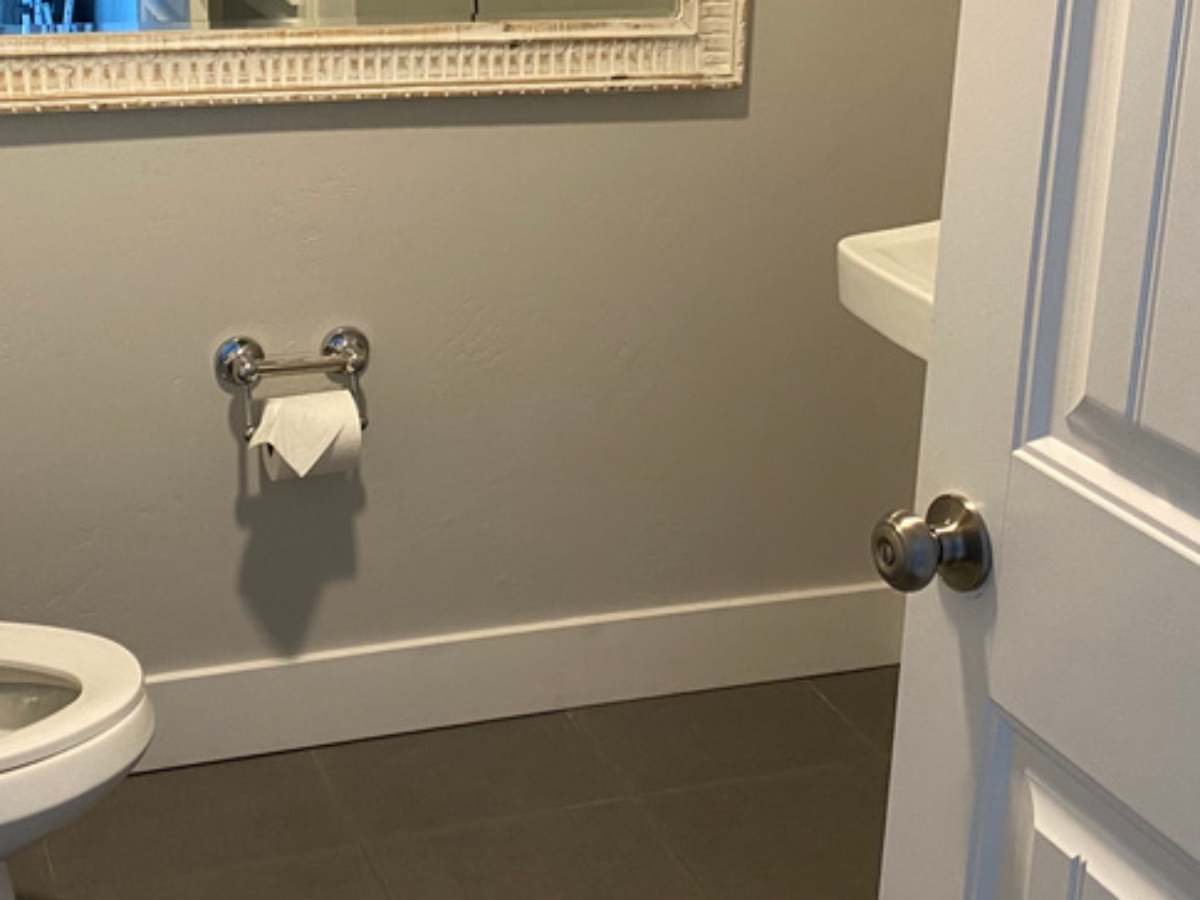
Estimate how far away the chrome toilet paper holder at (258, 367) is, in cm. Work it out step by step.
Edges: (213, 371), (368, 367)
Real span ≈ 20.9 cm
Span in pixels = √((368 − 213)² + (371 − 367)²) = 155 px
Focal length ≈ 1840 px
Distance from the camera = focal length × real span / span in pixels = 1840 × 20.9 / 155 = 248.1 cm
